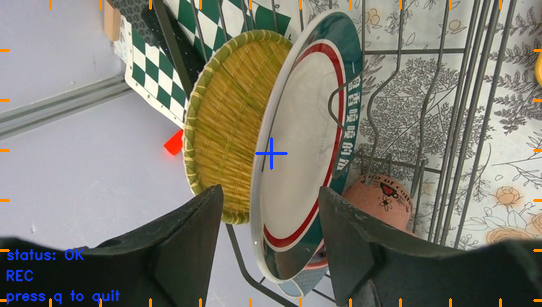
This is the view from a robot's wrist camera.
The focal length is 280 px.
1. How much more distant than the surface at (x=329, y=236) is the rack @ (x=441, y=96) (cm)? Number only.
12.4
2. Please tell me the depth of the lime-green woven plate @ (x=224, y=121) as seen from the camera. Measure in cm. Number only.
22.7
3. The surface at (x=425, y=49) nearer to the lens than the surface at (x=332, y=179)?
yes
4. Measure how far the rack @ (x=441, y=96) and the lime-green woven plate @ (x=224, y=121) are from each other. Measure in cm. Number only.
19.1
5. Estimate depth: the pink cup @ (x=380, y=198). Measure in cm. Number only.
25.7
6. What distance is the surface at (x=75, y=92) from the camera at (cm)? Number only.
54.9
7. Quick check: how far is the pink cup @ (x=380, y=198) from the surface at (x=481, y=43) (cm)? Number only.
14.7
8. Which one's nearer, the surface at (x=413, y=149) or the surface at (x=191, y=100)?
surface at (x=191, y=100)
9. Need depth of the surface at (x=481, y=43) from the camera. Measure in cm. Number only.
20.7
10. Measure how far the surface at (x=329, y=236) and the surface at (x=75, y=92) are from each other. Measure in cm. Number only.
62.6
